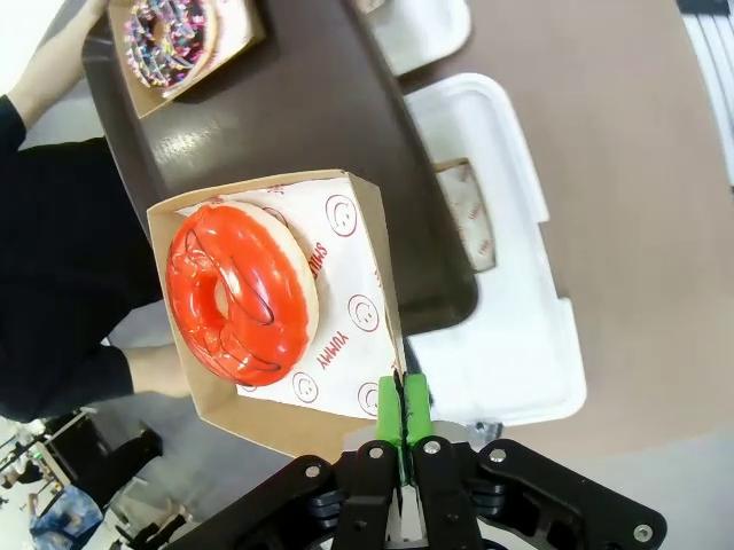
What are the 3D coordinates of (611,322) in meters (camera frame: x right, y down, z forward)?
(0.314, 0.054, 0.466)

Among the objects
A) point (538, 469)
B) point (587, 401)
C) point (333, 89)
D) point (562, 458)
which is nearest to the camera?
point (538, 469)

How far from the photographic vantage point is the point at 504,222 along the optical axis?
0.457 metres

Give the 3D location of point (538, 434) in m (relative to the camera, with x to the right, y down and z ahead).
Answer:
(0.266, 0.237, 0.573)

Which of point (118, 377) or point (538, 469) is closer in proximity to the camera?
point (538, 469)

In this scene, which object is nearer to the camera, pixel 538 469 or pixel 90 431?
pixel 538 469

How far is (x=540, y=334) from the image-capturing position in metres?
0.493

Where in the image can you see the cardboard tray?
[345,322]

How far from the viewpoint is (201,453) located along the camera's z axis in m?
2.799

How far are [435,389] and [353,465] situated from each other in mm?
510

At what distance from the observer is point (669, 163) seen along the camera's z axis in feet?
1.206

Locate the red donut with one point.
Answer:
[242, 292]

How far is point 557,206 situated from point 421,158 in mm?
256

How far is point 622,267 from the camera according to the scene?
1.430 feet

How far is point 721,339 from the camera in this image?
410mm

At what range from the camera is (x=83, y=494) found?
2297 mm

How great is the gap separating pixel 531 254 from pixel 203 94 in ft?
1.260

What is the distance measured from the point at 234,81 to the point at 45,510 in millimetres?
3410

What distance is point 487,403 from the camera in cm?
55.9
